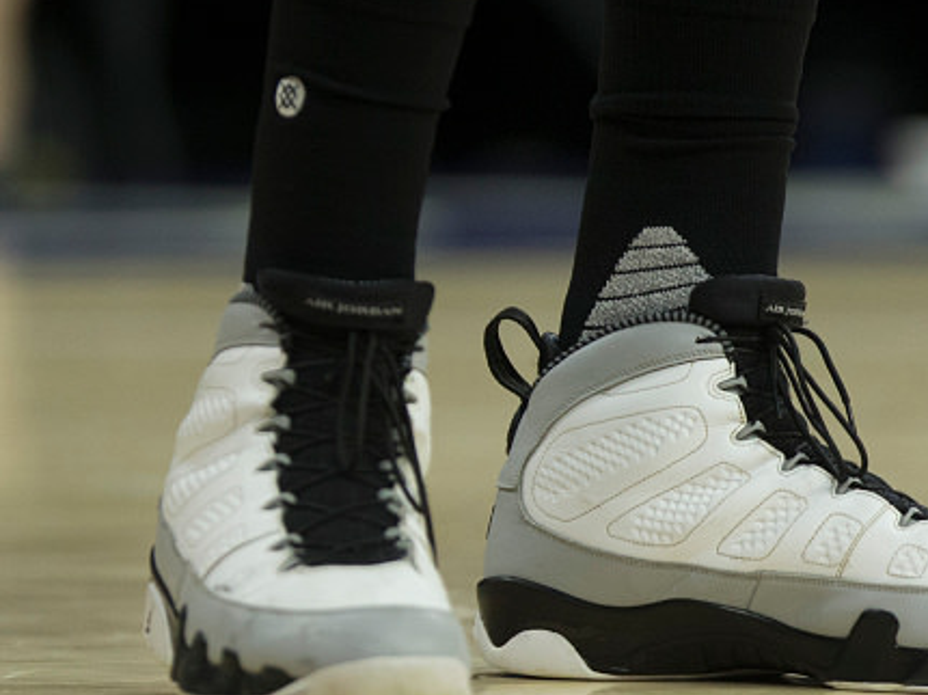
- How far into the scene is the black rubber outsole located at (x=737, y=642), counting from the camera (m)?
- Estimated at 1.696m.
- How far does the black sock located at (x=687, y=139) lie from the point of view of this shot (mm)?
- The black sock located at (x=687, y=139) sits about 1725mm away.
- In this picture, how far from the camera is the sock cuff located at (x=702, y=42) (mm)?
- That's 1712mm.
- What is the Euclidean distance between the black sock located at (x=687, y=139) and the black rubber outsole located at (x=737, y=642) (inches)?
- Approximately 9.2in.
